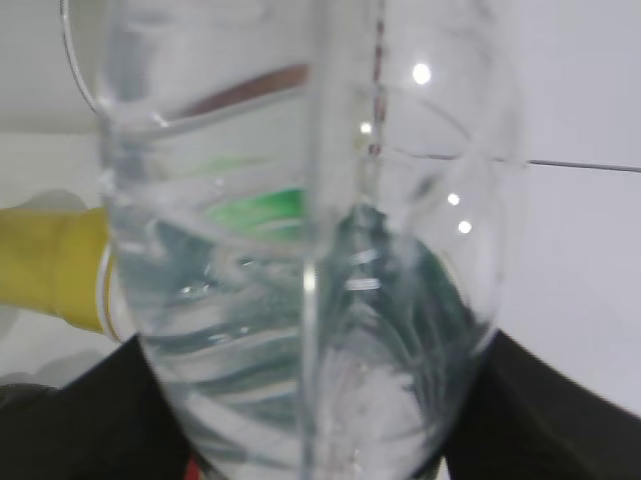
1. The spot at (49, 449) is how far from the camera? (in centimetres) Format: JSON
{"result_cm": 6.0}
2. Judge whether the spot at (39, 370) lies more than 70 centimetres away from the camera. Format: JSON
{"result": false}
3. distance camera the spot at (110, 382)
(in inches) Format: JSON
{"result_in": 3.1}
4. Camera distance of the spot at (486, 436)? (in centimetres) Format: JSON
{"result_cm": 7.5}
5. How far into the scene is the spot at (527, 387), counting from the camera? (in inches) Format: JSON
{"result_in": 3.0}
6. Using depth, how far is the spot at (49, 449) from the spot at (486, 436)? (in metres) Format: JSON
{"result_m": 0.060}
